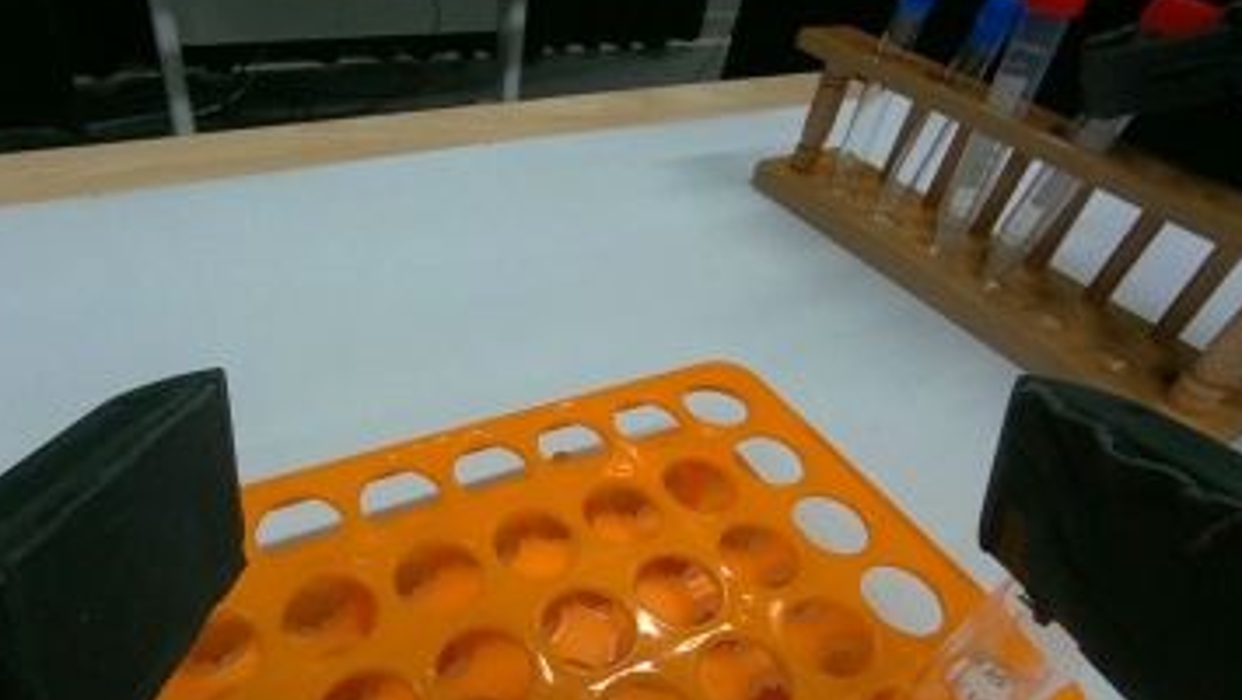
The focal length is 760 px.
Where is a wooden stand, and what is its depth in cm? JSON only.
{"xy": [1054, 327], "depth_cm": 32.7}
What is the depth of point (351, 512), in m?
0.166
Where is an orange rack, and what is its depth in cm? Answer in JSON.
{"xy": [593, 593], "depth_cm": 15.8}
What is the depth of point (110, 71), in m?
1.873
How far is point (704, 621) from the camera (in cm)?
15.6
